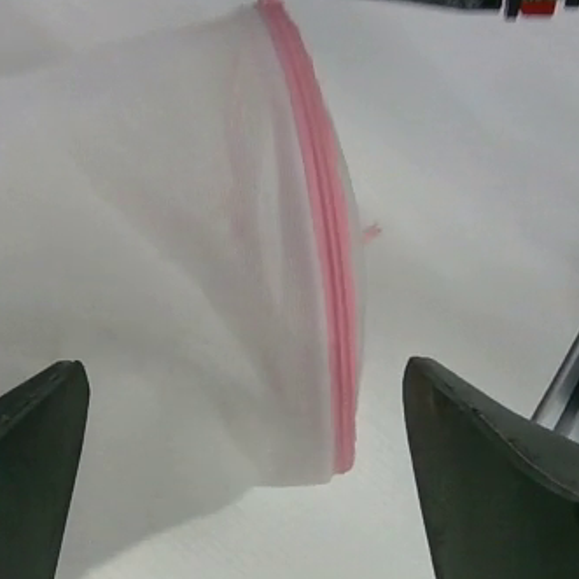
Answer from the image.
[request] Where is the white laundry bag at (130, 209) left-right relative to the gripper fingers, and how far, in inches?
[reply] About 2.1 inches to the left.
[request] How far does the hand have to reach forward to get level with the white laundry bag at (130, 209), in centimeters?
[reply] Close to 15.9 centimeters.
